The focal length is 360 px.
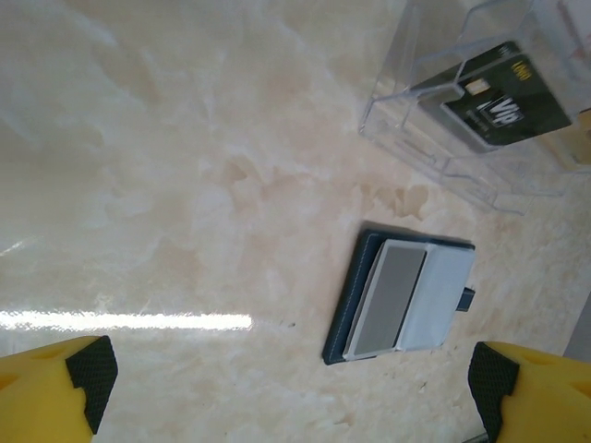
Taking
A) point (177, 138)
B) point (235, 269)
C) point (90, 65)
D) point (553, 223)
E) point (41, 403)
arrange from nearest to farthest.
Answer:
point (41, 403) < point (90, 65) < point (177, 138) < point (235, 269) < point (553, 223)

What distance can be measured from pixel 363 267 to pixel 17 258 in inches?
7.59

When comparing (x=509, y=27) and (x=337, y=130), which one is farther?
(x=337, y=130)

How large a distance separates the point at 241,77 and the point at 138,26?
0.048 metres

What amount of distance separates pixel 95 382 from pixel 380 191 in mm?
208

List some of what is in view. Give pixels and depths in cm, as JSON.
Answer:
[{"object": "grey credit card", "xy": [388, 297], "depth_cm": 27.3}, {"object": "dark card", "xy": [499, 97], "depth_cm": 20.0}]

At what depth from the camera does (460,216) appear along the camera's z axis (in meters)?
0.319

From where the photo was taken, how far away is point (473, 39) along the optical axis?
0.187 m

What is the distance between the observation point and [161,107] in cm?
15.7

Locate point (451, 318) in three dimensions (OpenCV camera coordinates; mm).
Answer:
(148, 86, 331)

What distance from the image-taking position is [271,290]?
220mm

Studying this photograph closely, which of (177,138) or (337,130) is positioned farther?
(337,130)

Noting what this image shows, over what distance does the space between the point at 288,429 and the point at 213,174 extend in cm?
20.0

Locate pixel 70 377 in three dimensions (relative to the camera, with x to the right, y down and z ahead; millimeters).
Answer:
(-47, 33, 77)

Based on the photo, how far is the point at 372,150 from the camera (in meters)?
0.236

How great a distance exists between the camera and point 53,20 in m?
0.128

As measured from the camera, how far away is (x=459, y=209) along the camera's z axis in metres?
0.315

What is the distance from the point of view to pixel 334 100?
20.8cm
